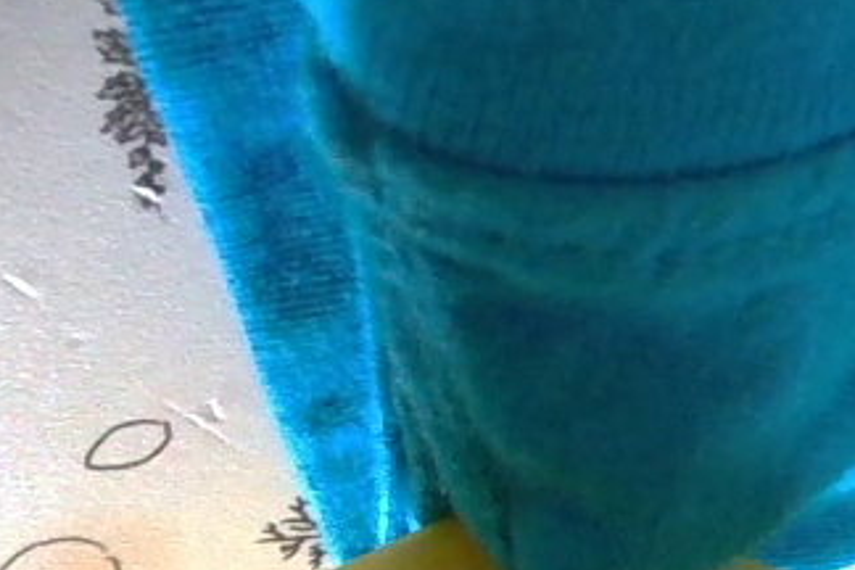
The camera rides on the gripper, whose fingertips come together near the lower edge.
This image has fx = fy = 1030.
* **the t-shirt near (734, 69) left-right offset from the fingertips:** 12 millimeters right
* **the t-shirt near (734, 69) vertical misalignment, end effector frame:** 48 millimeters up
